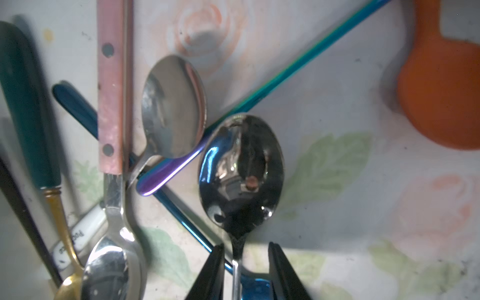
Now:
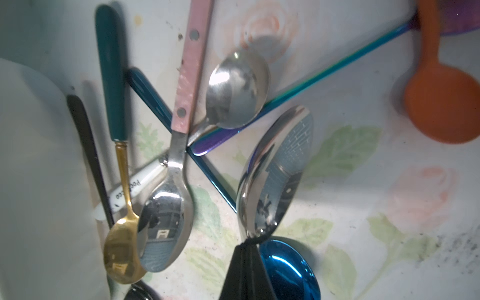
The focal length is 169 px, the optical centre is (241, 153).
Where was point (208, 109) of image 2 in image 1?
[146, 137]
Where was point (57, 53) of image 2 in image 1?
out of view
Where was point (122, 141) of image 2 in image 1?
[53, 188]
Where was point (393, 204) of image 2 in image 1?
[398, 227]
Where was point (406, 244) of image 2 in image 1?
[422, 274]
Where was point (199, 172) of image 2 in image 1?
[155, 211]
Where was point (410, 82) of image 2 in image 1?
[405, 68]
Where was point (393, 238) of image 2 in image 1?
[403, 268]
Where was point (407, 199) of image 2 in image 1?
[417, 219]
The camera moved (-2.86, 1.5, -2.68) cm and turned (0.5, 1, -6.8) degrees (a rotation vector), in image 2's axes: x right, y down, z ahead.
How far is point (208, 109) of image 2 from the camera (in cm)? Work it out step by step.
Match in image 1: (146, 137)
Lens distortion: small
Without the rotation = (146, 137) rotated by (-0.5, -1, 6.8) degrees = (145, 127)
Parallax in x = 145 - 208 = -63 px
Pixels from centre = 145 - 241 = -96 px
Depth = (focal length × move right - pixels from centre × move ahead) / parallax = (169 × (-2.86) - (-96) × (-2.68)) / (-63) = (-483.34 - 257.28) / (-63) = -740.62 / (-63) = 11.8 cm
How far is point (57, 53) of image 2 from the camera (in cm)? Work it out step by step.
Match in image 1: out of view, so can't triangulate
Estimated depth ≈ 13.2 cm
